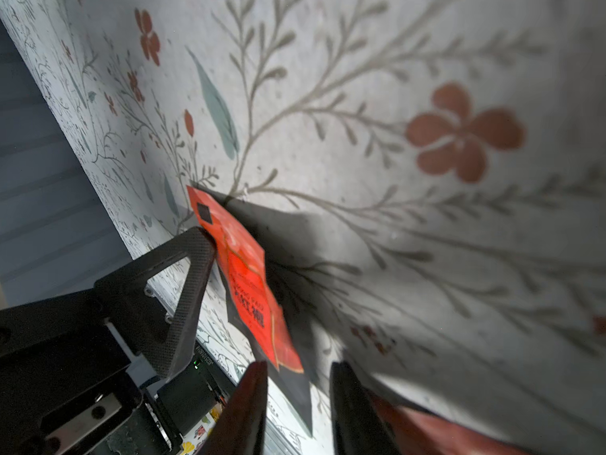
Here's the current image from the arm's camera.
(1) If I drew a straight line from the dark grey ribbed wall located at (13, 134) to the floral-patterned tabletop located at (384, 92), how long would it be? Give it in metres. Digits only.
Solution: 0.585
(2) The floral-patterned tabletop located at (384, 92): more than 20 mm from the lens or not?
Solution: yes
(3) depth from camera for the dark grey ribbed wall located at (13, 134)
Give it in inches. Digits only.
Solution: 15.7
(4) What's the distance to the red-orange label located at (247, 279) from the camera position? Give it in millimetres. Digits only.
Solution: 105
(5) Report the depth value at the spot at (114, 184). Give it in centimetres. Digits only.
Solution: 28.1
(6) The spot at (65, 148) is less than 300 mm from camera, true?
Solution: no
